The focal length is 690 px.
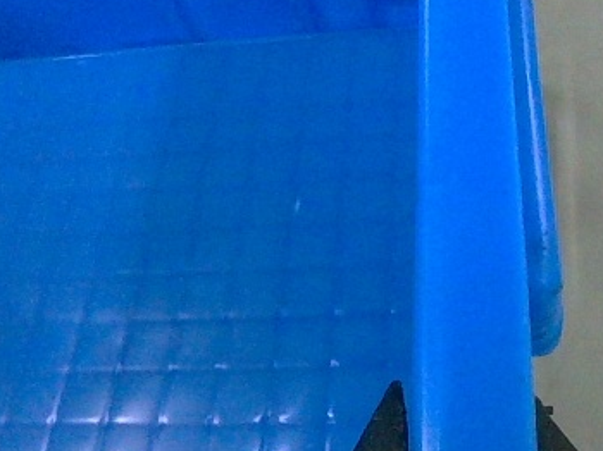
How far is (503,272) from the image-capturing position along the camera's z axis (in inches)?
3.57

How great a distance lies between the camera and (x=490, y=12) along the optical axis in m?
0.114

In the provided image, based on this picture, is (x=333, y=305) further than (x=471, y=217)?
Yes

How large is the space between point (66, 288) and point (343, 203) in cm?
12.3

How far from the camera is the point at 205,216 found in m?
0.305

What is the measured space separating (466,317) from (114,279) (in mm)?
236

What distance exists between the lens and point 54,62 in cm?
36.8

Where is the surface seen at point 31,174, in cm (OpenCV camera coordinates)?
(-12.4, -2.4, 33.8)

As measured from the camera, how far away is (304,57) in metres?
0.328

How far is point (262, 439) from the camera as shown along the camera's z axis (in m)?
0.251

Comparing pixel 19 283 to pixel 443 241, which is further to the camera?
pixel 19 283

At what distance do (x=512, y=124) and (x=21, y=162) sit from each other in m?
0.290

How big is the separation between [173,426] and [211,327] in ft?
0.130

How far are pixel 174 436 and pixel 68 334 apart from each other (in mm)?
67

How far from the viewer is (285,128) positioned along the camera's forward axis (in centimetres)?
31.3

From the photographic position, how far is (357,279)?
0.273 meters

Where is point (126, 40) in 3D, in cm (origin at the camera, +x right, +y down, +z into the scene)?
(-8.4, -9.1, 35.2)

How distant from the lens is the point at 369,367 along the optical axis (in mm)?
256

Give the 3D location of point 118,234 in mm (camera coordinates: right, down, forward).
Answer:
(-78, 4, 312)

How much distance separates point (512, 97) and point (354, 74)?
0.217 meters
